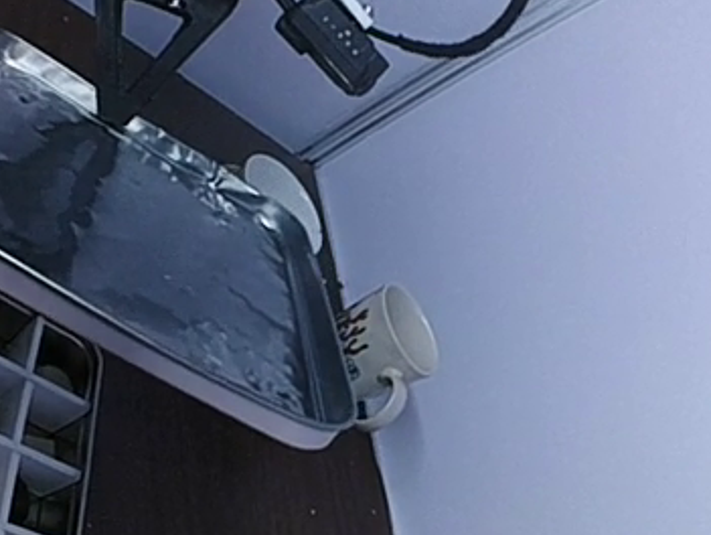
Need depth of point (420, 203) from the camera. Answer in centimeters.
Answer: 88.2 centimeters
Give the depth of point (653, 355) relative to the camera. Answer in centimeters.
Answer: 64.9 centimeters
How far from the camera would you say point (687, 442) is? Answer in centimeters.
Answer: 59.8 centimeters
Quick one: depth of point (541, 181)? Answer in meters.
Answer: 0.795 meters
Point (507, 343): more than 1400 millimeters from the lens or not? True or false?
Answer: False
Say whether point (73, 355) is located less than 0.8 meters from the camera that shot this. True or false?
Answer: True
